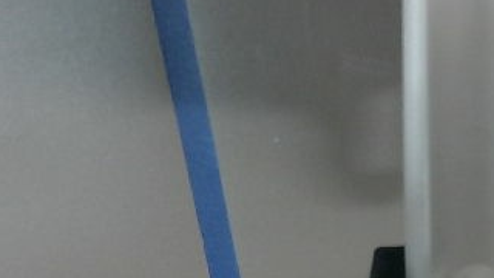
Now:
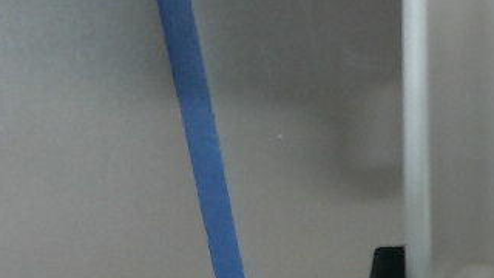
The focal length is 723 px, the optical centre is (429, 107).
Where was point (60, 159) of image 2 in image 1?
[55, 164]
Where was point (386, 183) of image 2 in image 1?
[385, 186]
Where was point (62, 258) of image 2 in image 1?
[56, 263]
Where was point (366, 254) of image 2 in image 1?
[365, 256]
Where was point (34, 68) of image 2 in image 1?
[28, 72]
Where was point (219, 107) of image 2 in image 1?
[215, 110]
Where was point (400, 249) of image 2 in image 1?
on the gripper
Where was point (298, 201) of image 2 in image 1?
[295, 205]
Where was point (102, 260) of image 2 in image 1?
[97, 265]
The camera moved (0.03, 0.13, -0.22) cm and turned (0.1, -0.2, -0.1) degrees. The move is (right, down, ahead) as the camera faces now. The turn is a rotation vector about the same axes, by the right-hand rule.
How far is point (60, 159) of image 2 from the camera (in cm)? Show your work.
Same point in image 1: (55, 164)
Lens distortion: small
Without the rotation = (55, 164) rotated by (-0.1, 0.2, 0.1) degrees = (58, 165)
Disparity in y = 165 - 159 = 6 px, too small to triangulate
Depth ≈ 22.3 cm
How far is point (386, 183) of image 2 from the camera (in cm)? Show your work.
Same point in image 1: (385, 186)
Lens distortion: small
Without the rotation = (385, 186) rotated by (-0.1, 0.2, 0.1) degrees = (387, 187)
Disparity in y = 187 - 183 = 4 px, too small to triangulate
Depth ≈ 22.9 cm
